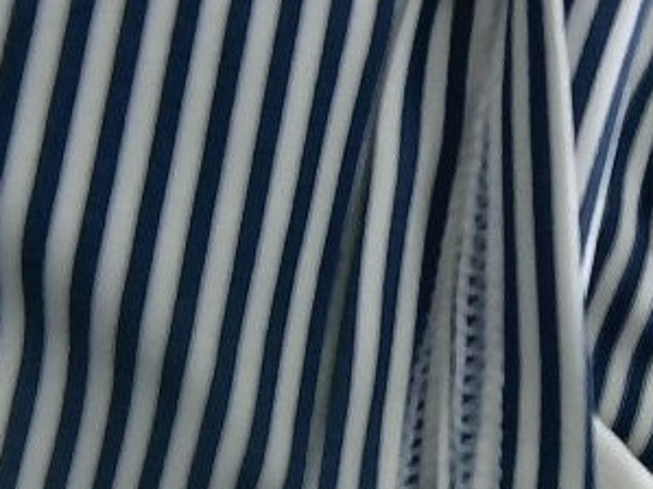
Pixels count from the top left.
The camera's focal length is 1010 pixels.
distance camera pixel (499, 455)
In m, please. 0.137 meters
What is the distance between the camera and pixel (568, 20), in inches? 5.5 inches
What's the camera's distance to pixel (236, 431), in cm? 14.1 centimeters
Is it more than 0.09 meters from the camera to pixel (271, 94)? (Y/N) Y
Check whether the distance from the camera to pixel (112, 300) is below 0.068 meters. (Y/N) N
